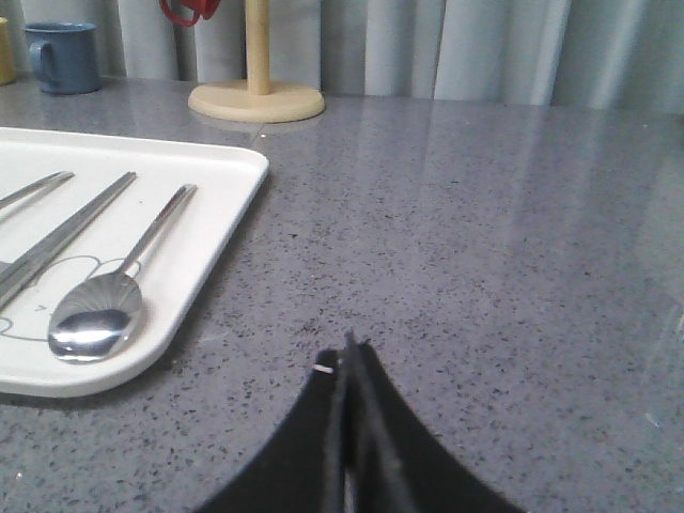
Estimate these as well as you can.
[request] Range to the point at [109, 235], in cm? Round it. Number only.
[reply] 31
[request] So how far away from us is the point at [668, 68] in this picture, in cm? Round it. Number only.
[reply] 65
[request] How far back from the lens is the point at [617, 223], in cm? Round it. Number only.
[reply] 37
[request] Any idea how far the point at [668, 68] is from the point at [581, 277], in cm? Round it. Number only.
[reply] 50
